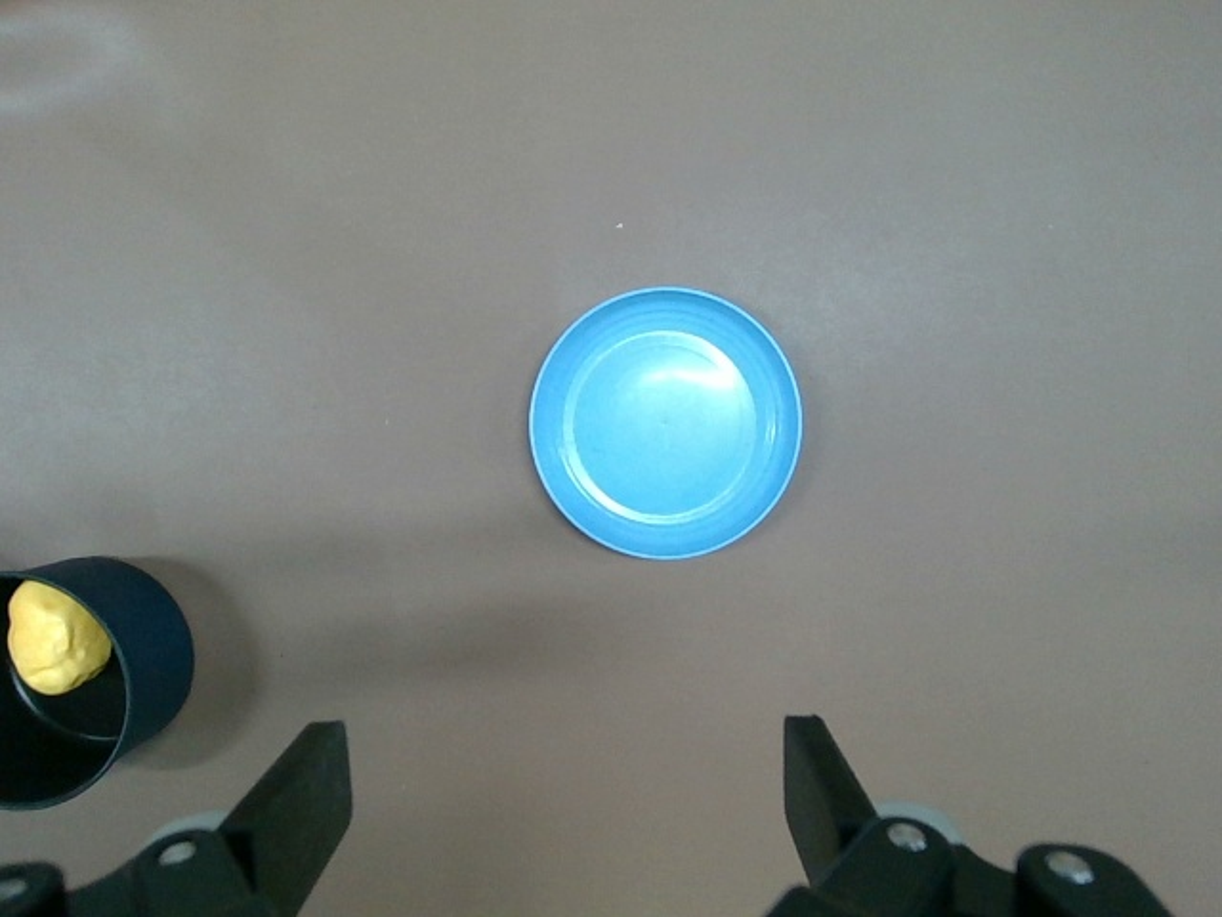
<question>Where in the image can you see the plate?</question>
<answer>column 669, row 423</answer>
